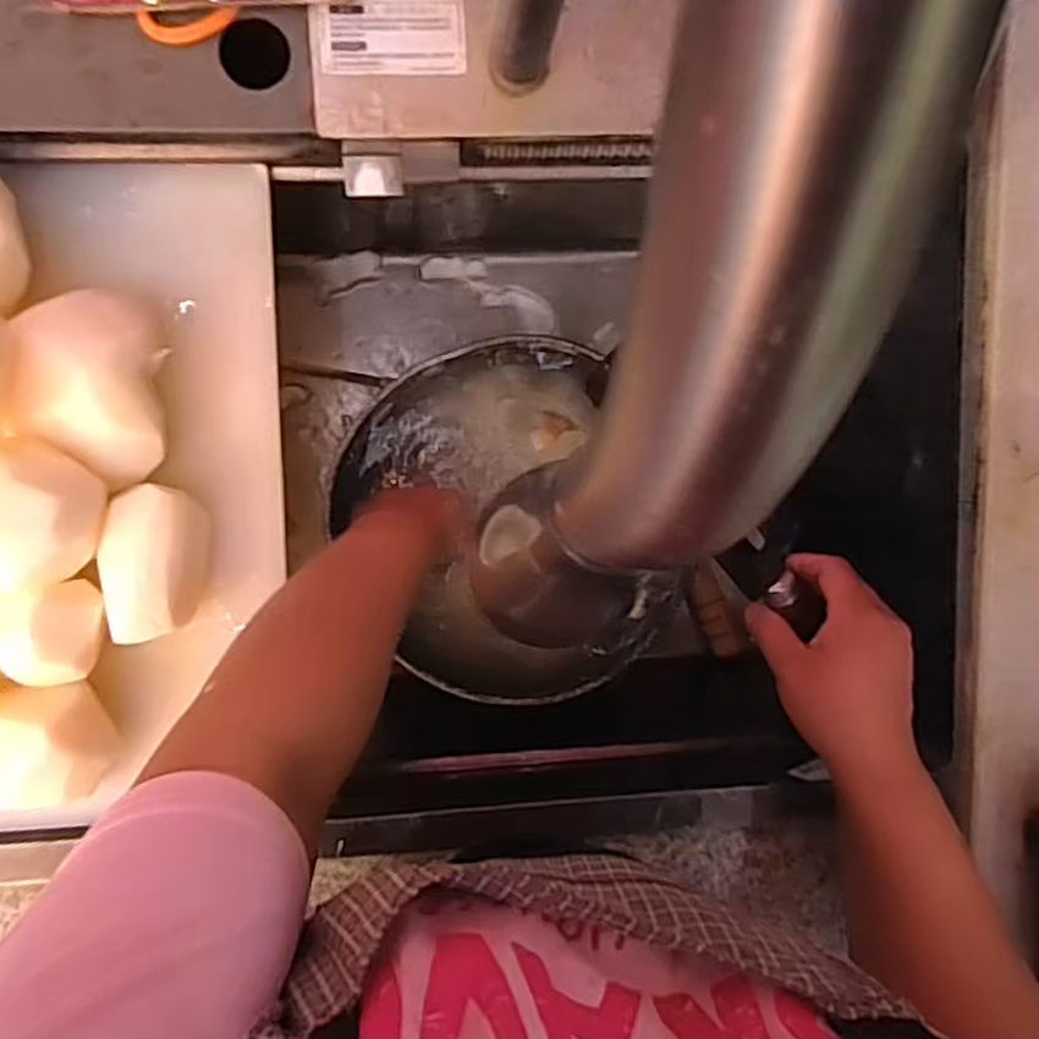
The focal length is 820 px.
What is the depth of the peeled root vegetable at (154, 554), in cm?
44.1
